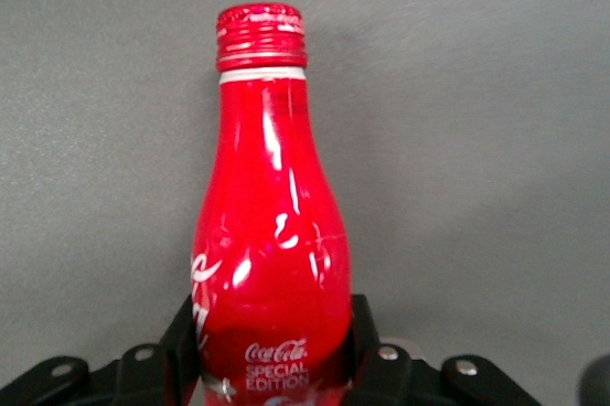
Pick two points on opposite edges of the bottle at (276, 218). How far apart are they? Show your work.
Physical size ≈ 4.2 cm
Edges: (197, 220), (340, 217)
Size in the image = √((340 − 197)² + (220 − 217)²) = 143 px
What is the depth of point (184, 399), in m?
0.120
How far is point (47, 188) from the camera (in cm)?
17.1
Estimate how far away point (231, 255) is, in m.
0.112
